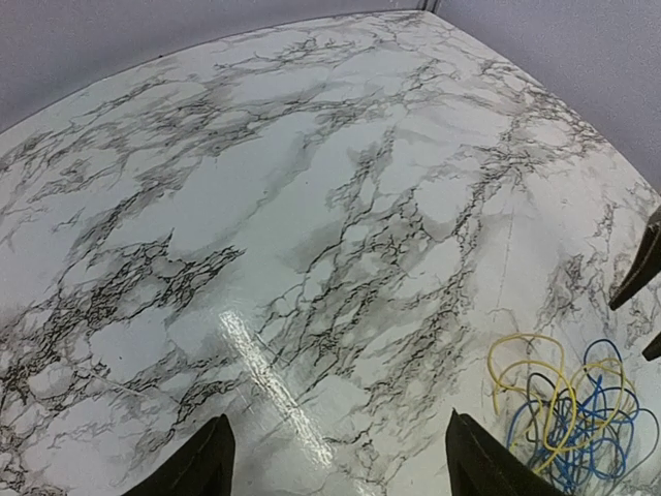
Is the spot at (570,214) more distant from the camera than 150 millimeters? Return a boolean.
True
Quick sanity check: the spot at (482,257) more than 100 millimeters out from the camera? Return a boolean.
True
Answer this for the image: the spot at (135,52) closer to the camera than the spot at (100,339)? Return a boolean.
False
So which is further, the spot at (577,384) or the spot at (243,448)?
spot at (577,384)
Find the depth of the spot at (157,49). Answer in mm.
371
Distance between the spot at (157,49) and the spot at (482,257) please
Answer in mm.
466
